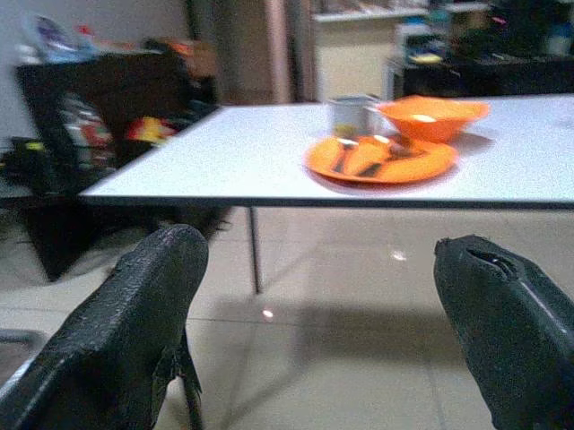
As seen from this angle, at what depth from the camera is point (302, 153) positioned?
0.624m

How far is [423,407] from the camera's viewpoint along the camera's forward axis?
901 millimetres

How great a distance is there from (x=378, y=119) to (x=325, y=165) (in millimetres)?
175

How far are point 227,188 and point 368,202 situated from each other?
19.4 cm

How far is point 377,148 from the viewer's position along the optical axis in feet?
1.946

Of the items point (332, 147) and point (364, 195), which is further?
point (332, 147)

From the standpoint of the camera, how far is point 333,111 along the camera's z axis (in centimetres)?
65.8

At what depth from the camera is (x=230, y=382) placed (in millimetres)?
994

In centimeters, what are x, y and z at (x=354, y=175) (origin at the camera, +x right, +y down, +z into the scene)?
(9.0, -5.8, 50.7)

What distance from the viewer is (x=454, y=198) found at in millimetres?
446

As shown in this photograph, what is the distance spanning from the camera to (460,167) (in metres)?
0.537

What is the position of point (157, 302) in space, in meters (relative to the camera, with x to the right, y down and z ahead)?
(-0.025, 0.016, 0.070)

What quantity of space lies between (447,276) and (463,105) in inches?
27.89

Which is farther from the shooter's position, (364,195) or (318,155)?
(318,155)

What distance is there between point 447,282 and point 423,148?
1.785 ft

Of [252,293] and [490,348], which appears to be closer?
[490,348]

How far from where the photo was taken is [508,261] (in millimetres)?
73

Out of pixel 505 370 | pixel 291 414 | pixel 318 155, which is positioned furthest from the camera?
pixel 291 414

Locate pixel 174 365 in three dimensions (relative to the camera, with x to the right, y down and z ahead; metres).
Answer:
(-0.024, 0.030, 0.075)

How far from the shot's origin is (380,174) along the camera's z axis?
19.88 inches

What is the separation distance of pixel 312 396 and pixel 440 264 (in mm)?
957

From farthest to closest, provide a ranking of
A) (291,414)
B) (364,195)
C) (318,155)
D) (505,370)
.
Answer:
(291,414) → (318,155) → (364,195) → (505,370)

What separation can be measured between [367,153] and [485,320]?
1.707 feet
